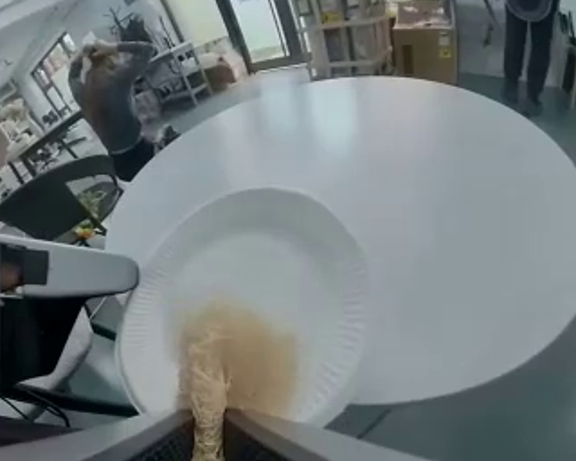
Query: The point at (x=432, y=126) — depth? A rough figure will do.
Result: About 0.30 meters.
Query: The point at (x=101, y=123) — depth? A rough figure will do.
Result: About 1.22 meters.
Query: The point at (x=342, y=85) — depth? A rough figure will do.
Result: About 0.43 meters.
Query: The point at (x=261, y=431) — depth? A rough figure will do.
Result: About 0.08 meters.
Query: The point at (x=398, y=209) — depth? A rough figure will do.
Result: About 0.22 meters.
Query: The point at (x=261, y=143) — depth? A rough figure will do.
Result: About 0.34 meters.
